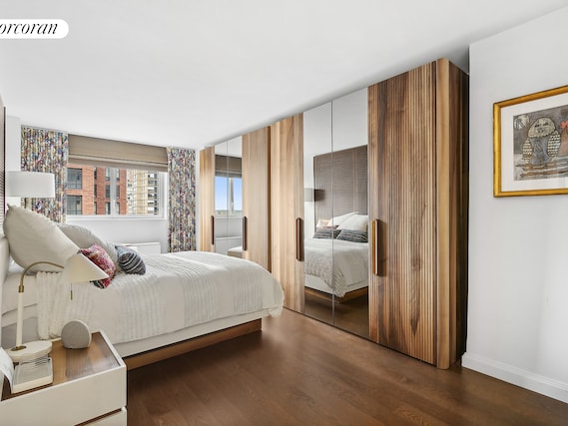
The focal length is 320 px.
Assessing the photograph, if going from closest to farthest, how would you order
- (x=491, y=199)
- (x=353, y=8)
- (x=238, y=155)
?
(x=353, y=8), (x=491, y=199), (x=238, y=155)

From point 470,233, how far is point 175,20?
2.62 m

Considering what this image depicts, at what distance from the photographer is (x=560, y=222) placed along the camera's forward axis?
2039mm

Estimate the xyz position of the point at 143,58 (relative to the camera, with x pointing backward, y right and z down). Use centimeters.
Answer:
(-259, -116, -127)

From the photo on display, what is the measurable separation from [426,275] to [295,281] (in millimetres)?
1645

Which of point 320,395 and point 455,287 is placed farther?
point 455,287

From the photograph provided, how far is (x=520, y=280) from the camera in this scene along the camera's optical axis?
2203mm

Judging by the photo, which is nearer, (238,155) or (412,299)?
(412,299)

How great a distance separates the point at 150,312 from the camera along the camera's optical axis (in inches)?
89.2

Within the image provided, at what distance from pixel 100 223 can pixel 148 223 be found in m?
0.77

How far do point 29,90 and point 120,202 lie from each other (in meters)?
2.63

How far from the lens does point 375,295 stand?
289 centimetres

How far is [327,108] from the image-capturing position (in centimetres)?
336

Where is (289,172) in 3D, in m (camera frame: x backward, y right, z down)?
(-3.84, 0.07, -0.49)

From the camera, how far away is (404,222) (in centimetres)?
267

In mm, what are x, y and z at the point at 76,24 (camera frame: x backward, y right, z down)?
(-2119, -1399, -1271)

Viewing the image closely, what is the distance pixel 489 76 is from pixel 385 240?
1463mm

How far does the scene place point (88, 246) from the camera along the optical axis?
8.26 ft

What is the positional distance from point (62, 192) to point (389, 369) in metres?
4.99

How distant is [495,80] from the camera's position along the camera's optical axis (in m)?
2.32

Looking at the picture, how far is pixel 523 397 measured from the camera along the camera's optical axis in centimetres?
205

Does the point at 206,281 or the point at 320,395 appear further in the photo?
the point at 206,281

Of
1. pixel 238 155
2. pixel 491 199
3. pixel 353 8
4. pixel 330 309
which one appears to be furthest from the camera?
pixel 238 155
